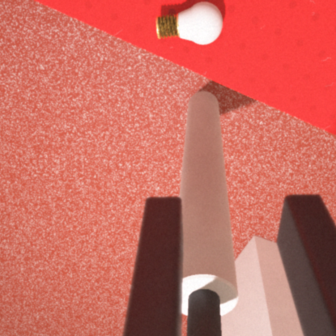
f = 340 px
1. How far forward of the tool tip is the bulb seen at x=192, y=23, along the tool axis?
0.205 metres
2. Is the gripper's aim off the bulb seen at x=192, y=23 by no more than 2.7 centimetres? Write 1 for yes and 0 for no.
1
